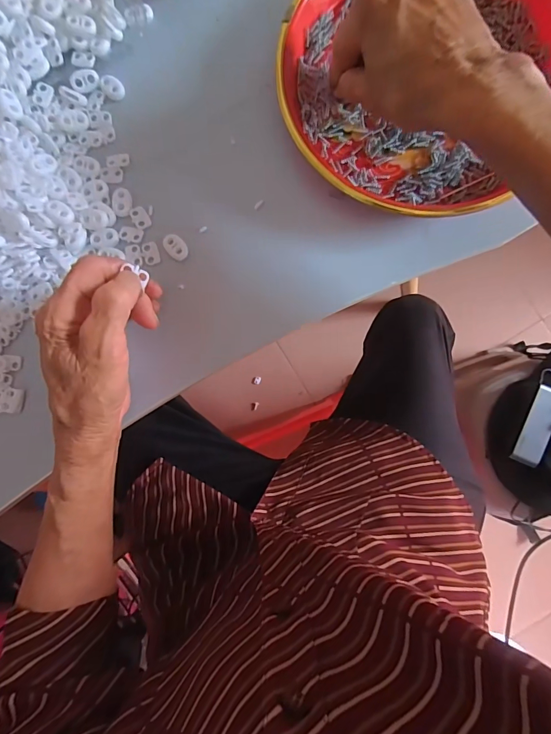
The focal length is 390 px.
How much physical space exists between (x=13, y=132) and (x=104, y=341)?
20.6 cm

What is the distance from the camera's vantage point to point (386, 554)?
0.366 meters

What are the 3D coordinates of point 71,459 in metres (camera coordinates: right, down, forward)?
(-0.129, 0.059, 0.246)

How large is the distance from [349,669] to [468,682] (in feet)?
0.195

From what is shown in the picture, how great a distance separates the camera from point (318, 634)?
23.7 centimetres

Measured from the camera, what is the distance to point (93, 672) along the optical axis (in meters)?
0.283

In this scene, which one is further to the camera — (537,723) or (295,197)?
(295,197)

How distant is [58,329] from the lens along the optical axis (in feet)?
0.769

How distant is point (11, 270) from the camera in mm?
297

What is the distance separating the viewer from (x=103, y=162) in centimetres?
31.0

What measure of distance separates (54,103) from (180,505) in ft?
1.333

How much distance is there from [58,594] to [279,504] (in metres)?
0.224

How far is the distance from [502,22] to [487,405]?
54.7 cm

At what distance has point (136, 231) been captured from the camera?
306 mm

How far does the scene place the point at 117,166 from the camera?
0.311 meters

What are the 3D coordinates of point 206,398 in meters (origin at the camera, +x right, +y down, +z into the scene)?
(-0.181, 0.082, 1.015)

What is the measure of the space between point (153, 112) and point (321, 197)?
0.500 feet

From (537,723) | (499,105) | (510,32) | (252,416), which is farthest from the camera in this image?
(252,416)

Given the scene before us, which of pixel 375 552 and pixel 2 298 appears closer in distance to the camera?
pixel 2 298

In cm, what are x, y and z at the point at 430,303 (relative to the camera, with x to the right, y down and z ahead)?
(21.7, -8.9, 54.5)

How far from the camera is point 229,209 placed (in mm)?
306

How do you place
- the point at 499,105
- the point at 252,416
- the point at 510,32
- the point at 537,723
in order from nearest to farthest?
1. the point at 537,723
2. the point at 499,105
3. the point at 510,32
4. the point at 252,416

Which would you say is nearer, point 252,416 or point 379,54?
point 379,54
